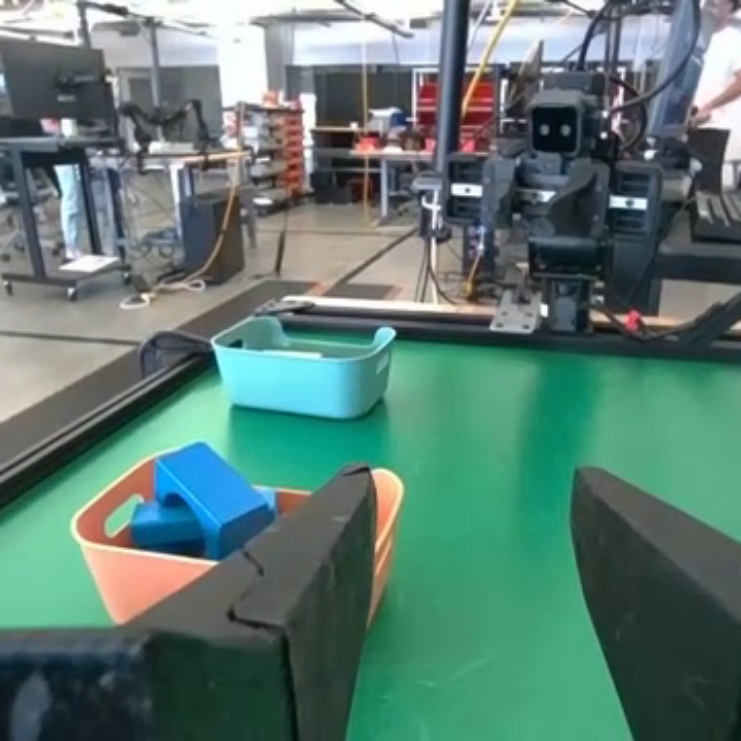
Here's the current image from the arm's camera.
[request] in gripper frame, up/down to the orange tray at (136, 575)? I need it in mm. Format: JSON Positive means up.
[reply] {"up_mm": -139}
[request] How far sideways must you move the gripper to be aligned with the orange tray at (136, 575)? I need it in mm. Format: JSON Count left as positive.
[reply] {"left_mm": 142}
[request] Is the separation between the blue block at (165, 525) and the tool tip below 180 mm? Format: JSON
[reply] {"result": false}
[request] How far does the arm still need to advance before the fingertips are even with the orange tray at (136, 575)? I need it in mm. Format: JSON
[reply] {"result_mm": 165}
